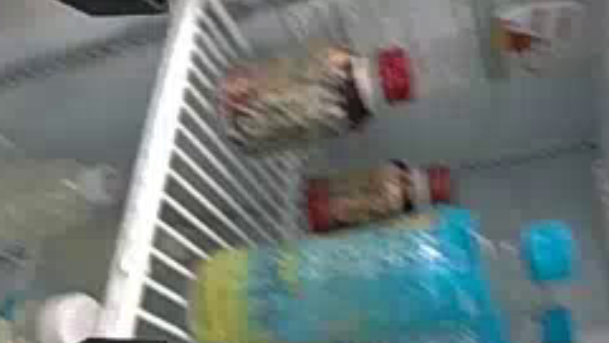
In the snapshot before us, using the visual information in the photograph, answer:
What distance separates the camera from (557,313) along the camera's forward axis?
0.351 meters

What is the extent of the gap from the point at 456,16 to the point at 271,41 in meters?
0.150

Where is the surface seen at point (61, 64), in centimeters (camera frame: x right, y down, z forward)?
(-20.3, -9.1, 49.0)

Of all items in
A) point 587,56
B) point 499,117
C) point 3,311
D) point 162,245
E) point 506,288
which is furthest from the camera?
point 499,117

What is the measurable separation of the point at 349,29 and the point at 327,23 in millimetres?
19

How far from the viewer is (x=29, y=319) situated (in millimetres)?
371

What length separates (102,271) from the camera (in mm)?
538

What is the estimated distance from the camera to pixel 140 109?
53.0 cm

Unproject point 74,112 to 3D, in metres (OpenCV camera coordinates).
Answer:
(-0.212, -0.055, 0.538)

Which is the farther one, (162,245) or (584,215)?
(584,215)

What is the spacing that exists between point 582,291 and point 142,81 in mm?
454

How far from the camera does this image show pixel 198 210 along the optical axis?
1.135ft

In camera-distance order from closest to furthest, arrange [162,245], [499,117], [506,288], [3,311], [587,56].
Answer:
1. [506,288]
2. [162,245]
3. [3,311]
4. [587,56]
5. [499,117]

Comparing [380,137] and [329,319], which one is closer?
[329,319]

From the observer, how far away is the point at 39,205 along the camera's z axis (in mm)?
477

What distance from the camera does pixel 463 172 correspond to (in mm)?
601

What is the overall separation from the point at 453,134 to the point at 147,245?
35.8 centimetres

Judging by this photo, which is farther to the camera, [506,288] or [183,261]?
[183,261]

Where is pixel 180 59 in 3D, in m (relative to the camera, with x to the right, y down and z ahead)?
(-0.077, -0.071, 0.359)

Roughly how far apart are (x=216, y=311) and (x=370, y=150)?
1.028ft

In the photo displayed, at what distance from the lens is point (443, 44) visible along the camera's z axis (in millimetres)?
447

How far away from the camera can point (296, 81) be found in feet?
1.180

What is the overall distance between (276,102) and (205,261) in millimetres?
111
